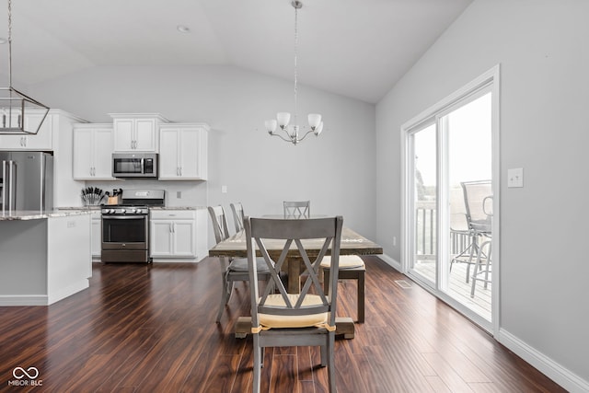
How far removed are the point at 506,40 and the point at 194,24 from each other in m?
3.70

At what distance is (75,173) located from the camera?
16.8ft

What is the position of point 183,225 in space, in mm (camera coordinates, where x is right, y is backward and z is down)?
(-1671, -4926, 444)

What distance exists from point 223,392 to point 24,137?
508 cm

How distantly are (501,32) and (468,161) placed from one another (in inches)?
42.4

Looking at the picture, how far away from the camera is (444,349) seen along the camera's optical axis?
2148 mm

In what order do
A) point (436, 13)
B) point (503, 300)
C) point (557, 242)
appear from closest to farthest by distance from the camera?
point (557, 242) → point (503, 300) → point (436, 13)

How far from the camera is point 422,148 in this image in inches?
158

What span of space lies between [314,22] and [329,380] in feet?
11.2

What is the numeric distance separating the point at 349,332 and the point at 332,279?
973 millimetres

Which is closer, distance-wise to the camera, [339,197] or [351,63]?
[351,63]

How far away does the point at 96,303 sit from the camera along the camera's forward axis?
310cm

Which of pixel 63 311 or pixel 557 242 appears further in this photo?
pixel 63 311

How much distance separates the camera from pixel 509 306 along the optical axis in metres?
2.18

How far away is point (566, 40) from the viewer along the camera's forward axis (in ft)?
5.58

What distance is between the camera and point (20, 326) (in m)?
2.54

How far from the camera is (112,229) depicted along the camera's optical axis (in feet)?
16.0

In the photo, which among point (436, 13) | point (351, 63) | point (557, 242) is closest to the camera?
point (557, 242)

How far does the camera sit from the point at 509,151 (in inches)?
85.5

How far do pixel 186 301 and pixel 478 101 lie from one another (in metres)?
3.17

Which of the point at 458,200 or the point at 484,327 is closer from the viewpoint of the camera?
the point at 484,327

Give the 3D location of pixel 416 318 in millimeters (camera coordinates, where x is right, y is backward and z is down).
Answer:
(1003, -2688, 1006)

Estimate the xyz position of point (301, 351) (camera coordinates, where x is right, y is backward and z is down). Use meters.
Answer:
(0.04, -2.13, 1.01)
